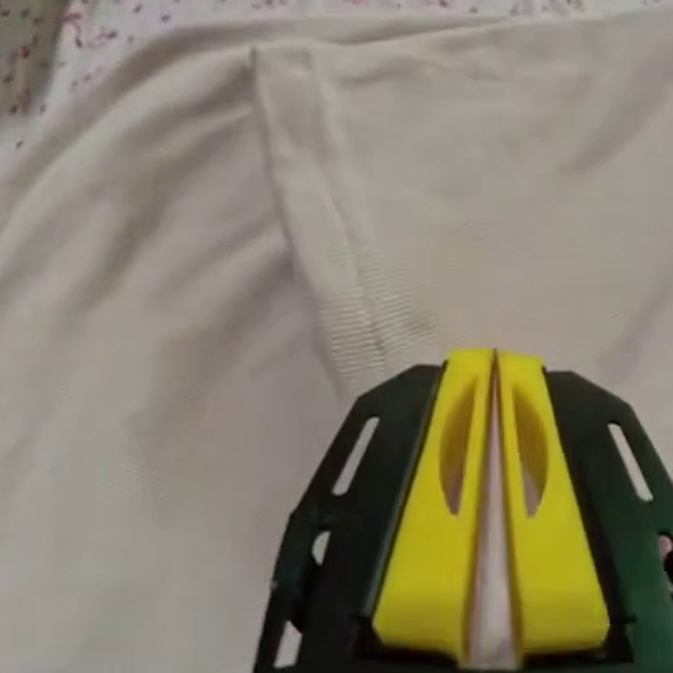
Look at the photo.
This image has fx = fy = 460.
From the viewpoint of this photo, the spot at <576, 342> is 8.1 inches away.
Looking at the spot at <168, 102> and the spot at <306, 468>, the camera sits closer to the spot at <306, 468>.
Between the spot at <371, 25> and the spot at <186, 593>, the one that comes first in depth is the spot at <186, 593>.
